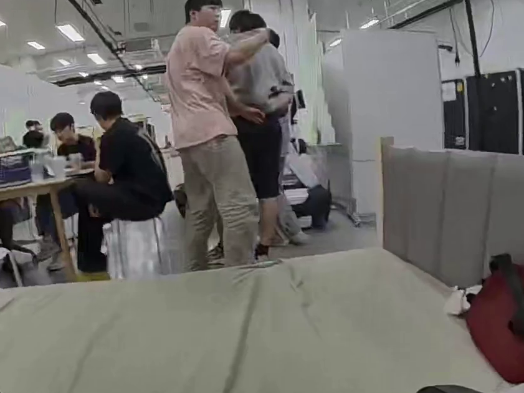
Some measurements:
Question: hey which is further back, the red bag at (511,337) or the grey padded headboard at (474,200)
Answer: The grey padded headboard.

